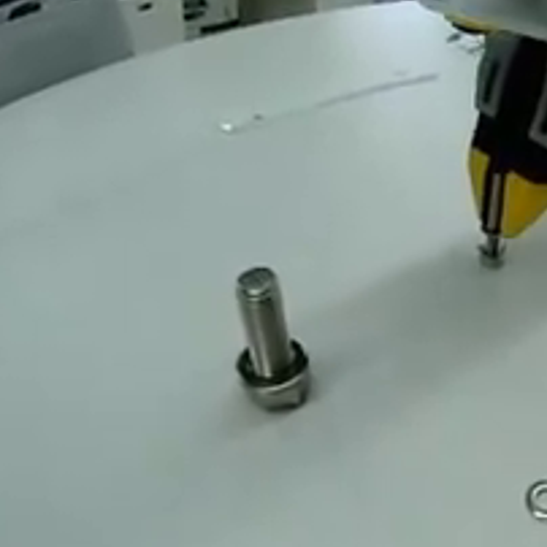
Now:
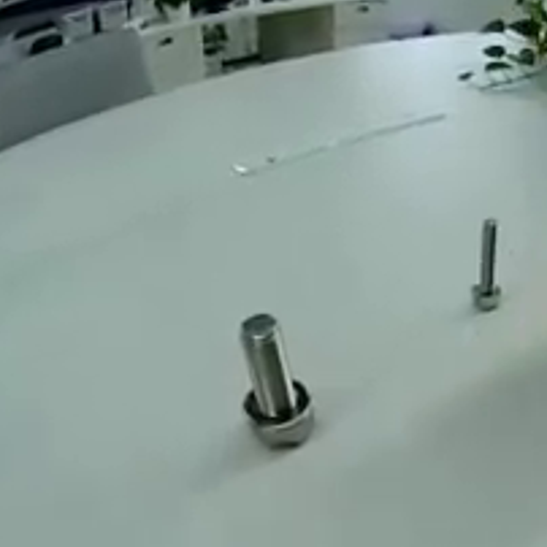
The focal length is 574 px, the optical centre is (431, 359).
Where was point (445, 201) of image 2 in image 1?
[438, 160]
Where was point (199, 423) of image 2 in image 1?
[190, 388]
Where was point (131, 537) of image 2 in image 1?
[121, 510]
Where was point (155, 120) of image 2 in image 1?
[137, 82]
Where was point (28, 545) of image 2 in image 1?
[13, 522]
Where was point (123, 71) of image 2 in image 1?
[101, 36]
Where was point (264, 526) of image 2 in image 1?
[262, 495]
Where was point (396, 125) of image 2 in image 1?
[385, 86]
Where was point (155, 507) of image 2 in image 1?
[146, 477]
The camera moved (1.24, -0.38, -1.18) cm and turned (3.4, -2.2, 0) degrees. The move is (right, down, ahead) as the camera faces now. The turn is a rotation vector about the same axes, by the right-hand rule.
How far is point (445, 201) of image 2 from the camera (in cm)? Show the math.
Same point in image 1: (438, 160)
Lens distortion: too large to triangulate
Estimated depth ≈ 51.3 cm
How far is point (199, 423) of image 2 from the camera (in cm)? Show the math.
Same point in image 1: (190, 388)
Lens distortion: too large to triangulate
Estimated depth ≈ 29.6 cm
